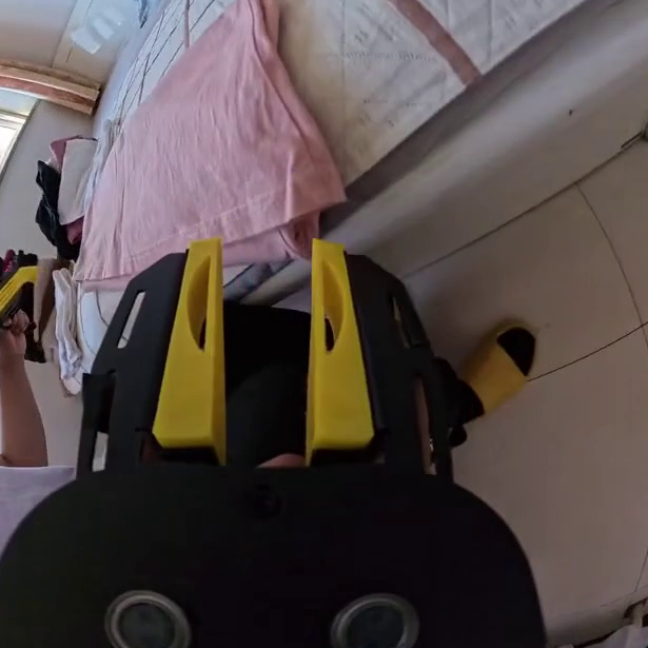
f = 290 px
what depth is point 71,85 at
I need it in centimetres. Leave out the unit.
102.7
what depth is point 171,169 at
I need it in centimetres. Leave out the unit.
20.6
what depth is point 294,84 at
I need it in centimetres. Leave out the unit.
14.1
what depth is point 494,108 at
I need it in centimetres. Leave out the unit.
14.2
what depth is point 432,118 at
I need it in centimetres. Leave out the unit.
14.5
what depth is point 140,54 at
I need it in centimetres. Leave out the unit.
53.8
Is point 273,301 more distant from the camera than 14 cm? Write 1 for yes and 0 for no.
1
